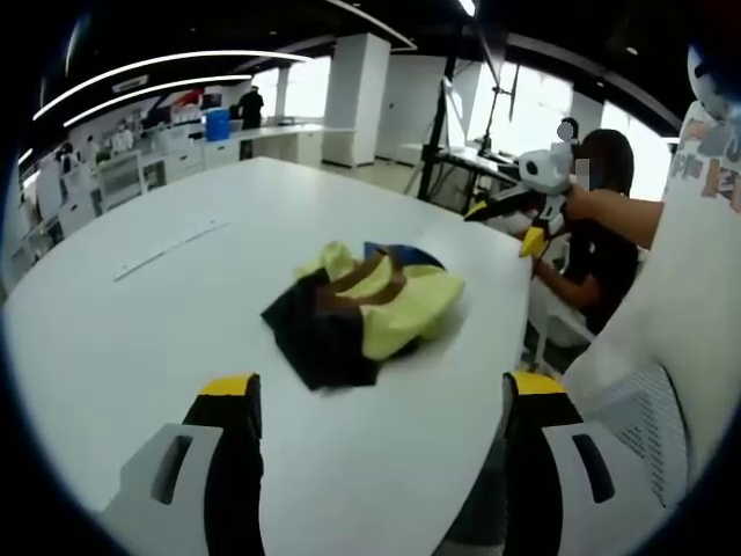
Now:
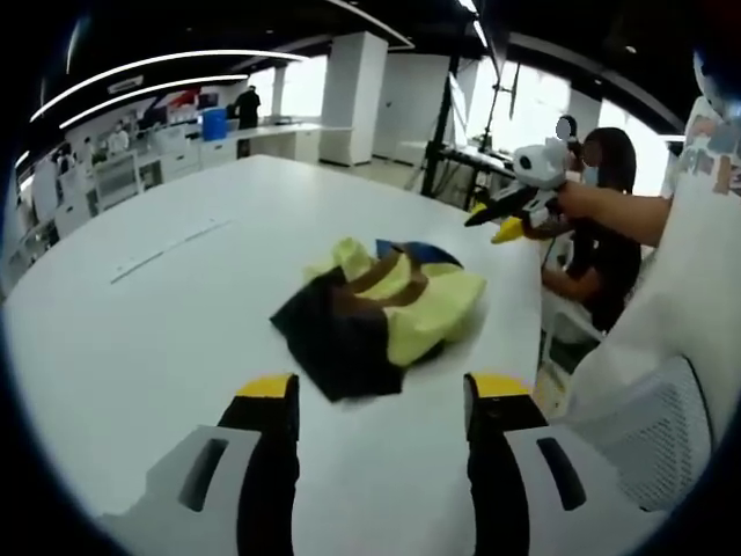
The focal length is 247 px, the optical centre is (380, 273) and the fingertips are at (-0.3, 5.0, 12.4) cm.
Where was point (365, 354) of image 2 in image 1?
[342, 349]
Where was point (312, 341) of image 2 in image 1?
[297, 336]
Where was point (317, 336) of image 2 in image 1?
[301, 331]
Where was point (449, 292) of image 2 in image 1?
[425, 292]
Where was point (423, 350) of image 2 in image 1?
[397, 346]
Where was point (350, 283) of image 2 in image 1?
[332, 283]
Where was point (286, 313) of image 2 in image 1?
[275, 309]
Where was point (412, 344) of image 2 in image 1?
[386, 341]
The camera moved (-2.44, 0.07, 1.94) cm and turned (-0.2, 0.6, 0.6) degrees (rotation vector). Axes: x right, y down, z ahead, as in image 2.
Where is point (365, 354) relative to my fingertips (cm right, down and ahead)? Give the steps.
Same point in image 1: (342, 349)
Lens distortion: small
Corrected for the turn = (342, 349) rotated by (0.2, -0.6, -0.6) degrees = (340, 349)
Parallax in x = 340 - 365 = -25 px
Pixels from centre = 340 - 380 = -40 px
Depth = (focal length * move right - pixels from centre * move ahead) / parallax = (247 * (-2.44) - (-40) * 1.94) / (-25) = (-602.68 - (-77.6)) / (-25) = -525.08 / (-25) = 21.0 cm
Right of the camera: about -1.4 cm
Down from the camera: about 7.2 cm
Offset = (right, down, depth) - fingertips = (-1.4, 7.2, 21.0) - (-0.3, 5.0, 12.4) = (-1.1, 2.2, 8.6) cm
If I closed now, would that point be between the fingertips? no
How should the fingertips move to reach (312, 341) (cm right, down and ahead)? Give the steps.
Same point in image 1: (297, 336)
Lens distortion: too large to triangulate
Estimated depth: about 21.6 cm
Right of the camera: about -6.4 cm
Down from the camera: about 6.3 cm
Offset = (right, down, depth) - fingertips = (-6.4, 6.3, 21.6) - (-0.3, 5.0, 12.4) = (-6.1, 1.3, 9.2) cm
If I closed now, would that point be between the fingertips? no
